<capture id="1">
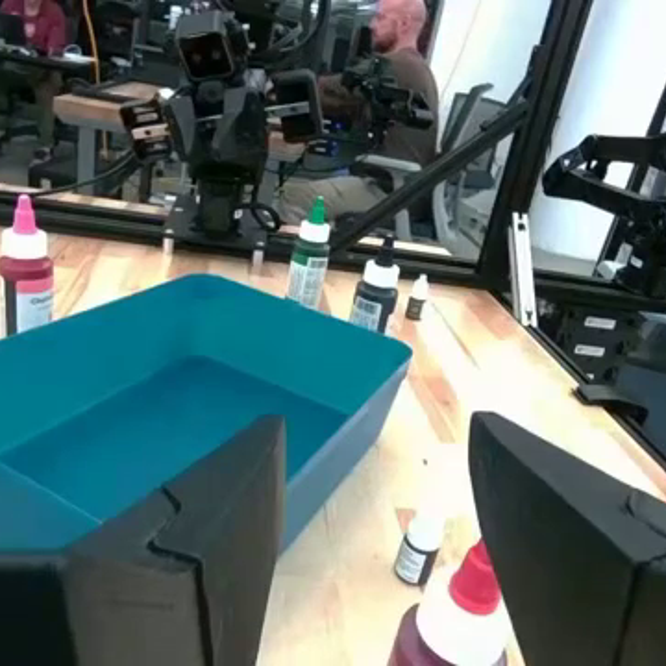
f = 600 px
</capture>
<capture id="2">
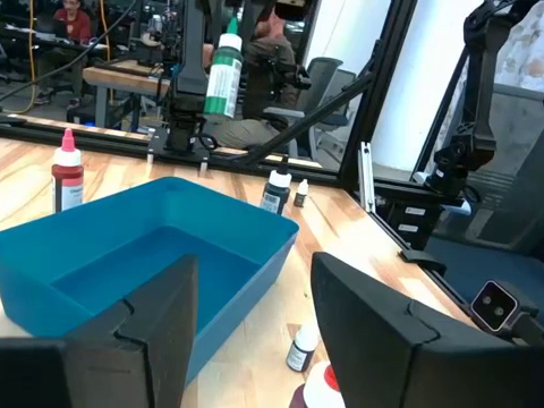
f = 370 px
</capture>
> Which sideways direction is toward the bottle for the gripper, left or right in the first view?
left
